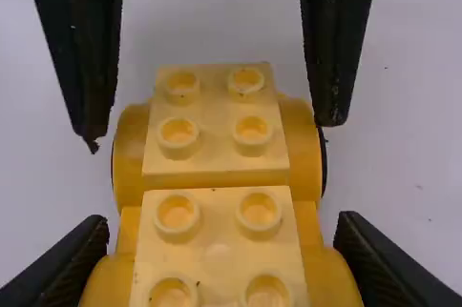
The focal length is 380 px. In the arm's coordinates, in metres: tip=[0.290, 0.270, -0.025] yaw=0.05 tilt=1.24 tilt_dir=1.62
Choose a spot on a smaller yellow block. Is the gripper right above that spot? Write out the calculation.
Smaller yellow block: at (219, 258)
Spot straight below the gripper: (228, 235)
Gap right in the image ≈ -0.002 m
Gap up in the image ≈ -0.015 m
Image right, in the arm's axes = (cos(yaw), sin(yaw)) = (cos(0.05), sin(0.05)) = (0.999, 0.050)
Image up, in the arm's axes = (-sin(yaw), cos(yaw)) = (-0.050, 0.999)
Move = gap right · image right + gap up · image up = -0.002 · (0.999, 0.050) + (-0.015) · (-0.050, 0.999) = (-0.001, -0.015) m
Target = tip + move = (0.290, 0.270) + (-0.001, -0.015) = (0.289, 0.255) m
Length of the move = √((-0.001)² + (-0.015)²) = 0.015 m
Lined up (within 0.02 m)? 0.015 < 0.02, so yes
